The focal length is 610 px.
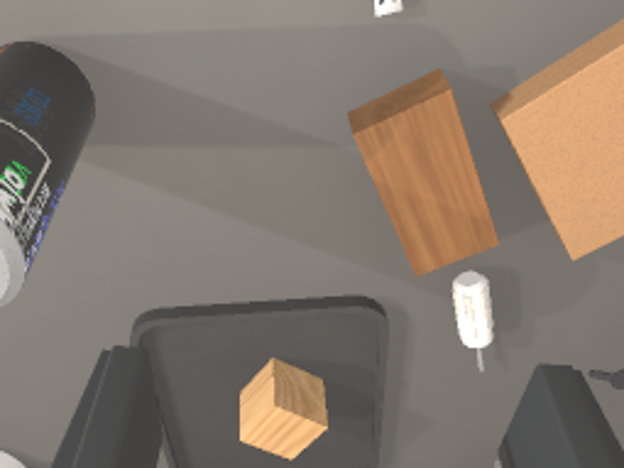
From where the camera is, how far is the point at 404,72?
31.5cm

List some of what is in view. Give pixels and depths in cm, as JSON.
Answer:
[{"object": "cube", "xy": [282, 410], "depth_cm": 38.2}, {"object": "block", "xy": [424, 172], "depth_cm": 31.6}, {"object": "key", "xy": [617, 378], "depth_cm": 45.0}, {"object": "screwdriver", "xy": [473, 312], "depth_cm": 37.9}, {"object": "box", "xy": [620, 126], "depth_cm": 31.6}, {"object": "tray", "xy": [231, 358], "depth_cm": 41.2}]

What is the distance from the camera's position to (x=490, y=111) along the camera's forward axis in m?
0.329

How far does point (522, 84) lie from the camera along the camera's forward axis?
32.0 cm

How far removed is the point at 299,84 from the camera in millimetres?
314

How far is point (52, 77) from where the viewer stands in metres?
0.272
